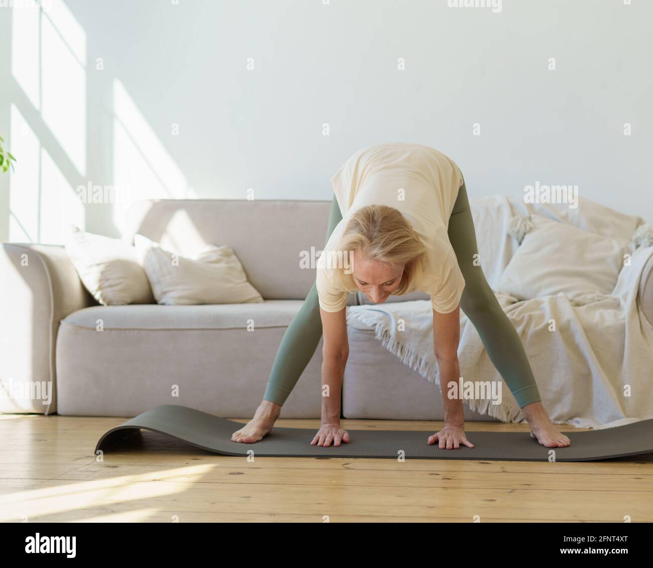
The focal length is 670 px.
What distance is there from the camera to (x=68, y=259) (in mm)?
2932

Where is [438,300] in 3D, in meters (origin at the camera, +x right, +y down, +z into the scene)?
(0.31, 0.05, 1.87)

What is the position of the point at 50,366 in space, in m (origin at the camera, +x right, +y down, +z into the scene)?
(-1.13, 0.34, 2.76)

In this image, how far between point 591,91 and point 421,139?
0.93 m

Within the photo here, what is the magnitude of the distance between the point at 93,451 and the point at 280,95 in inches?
90.2

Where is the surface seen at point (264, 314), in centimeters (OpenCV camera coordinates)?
(-25, 12, 271)

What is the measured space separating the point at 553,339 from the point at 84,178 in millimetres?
2727

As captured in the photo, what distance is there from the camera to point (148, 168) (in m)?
3.79

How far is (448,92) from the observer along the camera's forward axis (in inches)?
143

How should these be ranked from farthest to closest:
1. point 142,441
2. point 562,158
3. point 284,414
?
1. point 562,158
2. point 284,414
3. point 142,441

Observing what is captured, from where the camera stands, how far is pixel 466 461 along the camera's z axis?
1968 mm

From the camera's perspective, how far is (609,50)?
3.57m

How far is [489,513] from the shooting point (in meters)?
1.48

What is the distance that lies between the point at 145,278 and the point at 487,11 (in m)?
2.30

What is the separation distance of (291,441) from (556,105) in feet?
8.06

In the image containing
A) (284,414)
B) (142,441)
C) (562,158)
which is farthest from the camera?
(562,158)

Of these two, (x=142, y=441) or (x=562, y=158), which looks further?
(x=562, y=158)

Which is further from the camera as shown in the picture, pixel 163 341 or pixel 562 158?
pixel 562 158

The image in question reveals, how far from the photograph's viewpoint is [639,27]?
355cm

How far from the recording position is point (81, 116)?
3.83m

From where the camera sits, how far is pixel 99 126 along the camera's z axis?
383 centimetres

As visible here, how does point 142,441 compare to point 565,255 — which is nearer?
point 142,441

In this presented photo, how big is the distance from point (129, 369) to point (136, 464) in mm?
829
